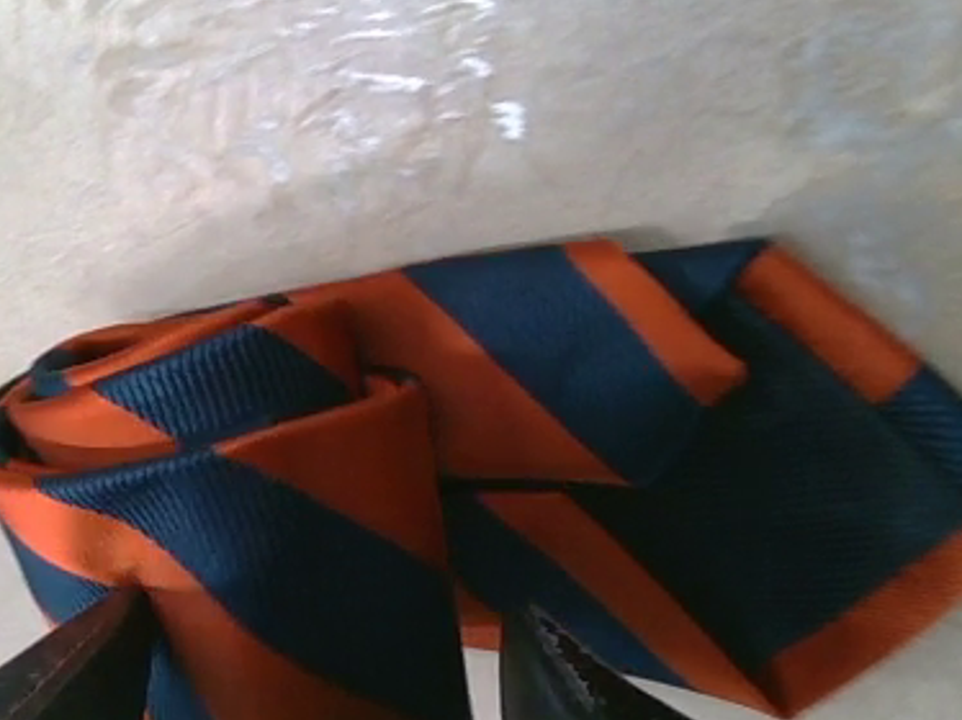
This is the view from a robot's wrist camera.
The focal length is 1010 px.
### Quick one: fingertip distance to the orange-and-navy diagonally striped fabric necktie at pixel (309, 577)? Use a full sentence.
The orange-and-navy diagonally striped fabric necktie at pixel (309, 577) lies roughly 0.8 inches from the fingertips.

